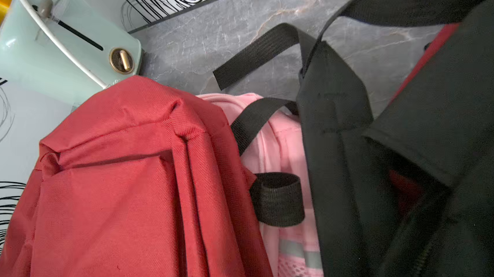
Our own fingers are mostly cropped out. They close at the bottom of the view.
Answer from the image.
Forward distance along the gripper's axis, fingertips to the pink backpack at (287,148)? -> about 7.9 cm
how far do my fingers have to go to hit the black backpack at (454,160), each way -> right 8.4 cm, up 5.1 cm and forward 0.7 cm
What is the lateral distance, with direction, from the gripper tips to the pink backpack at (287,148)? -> right 3.3 cm
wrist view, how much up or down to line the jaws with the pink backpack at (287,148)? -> up 2.3 cm
